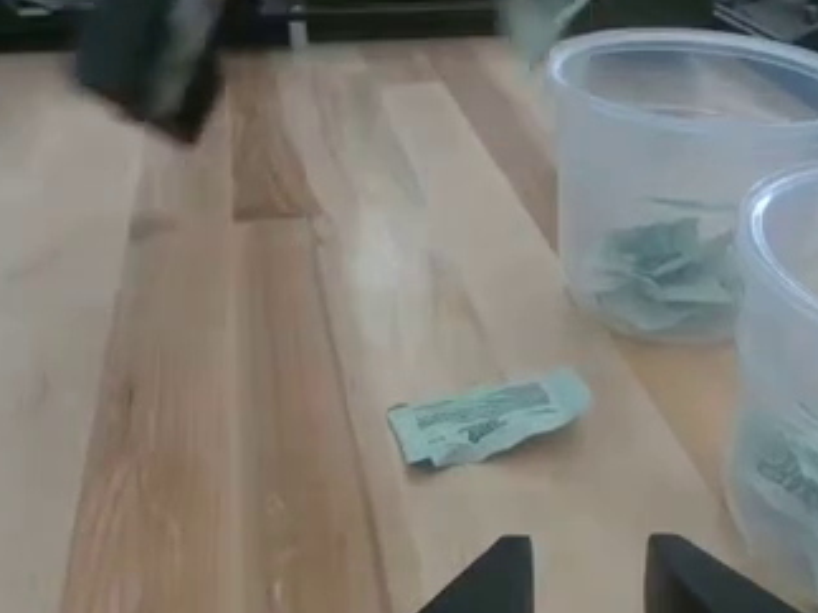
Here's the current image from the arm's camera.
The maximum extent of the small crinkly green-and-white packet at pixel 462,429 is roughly 6 cm.
